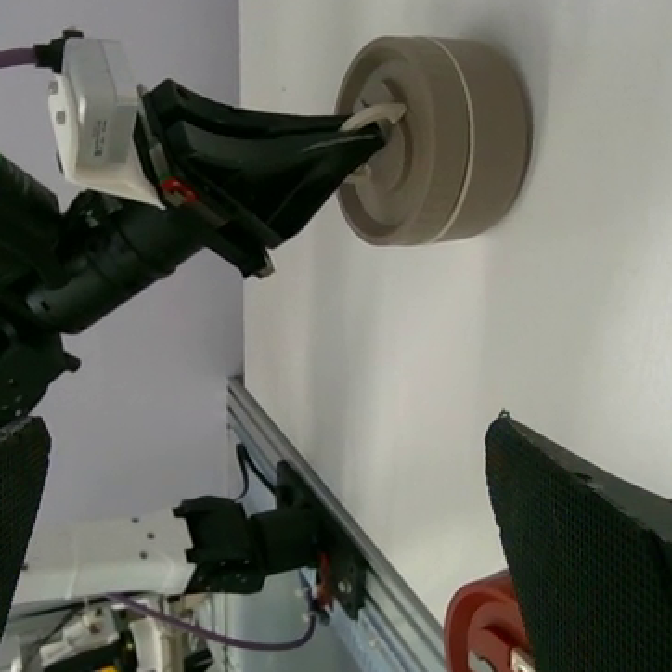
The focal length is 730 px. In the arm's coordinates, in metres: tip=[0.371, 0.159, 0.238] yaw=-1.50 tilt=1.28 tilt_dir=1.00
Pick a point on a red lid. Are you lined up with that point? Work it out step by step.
Red lid: pixel (489, 656)
Spot straight below the gripper: right of the picture
Offset right in the picture ~ -0.121 m
Offset up in the picture ~ -0.198 m
Picture right, in the arm's axes = (cos(yaw), sin(yaw)) = (cos(-1.50), sin(-1.50)) = (0.071, -0.997)
Picture up, in the arm's axes = (-sin(yaw), cos(yaw)) = (0.997, 0.071)
Move = offset right * picture right + offset up * picture up = -0.121 * (0.071, -0.997) + (-0.198) * (0.997, 0.071) = (-0.206, 0.107) m
Target = tip + move = (0.371, 0.159) + (-0.206, 0.107) = (0.165, 0.266) m
Distance to move = sqrt((-0.206)**2 + 0.107**2) = 0.232 m
Lined up (within 0.02 m)? 0.232 >= 0.02, so no
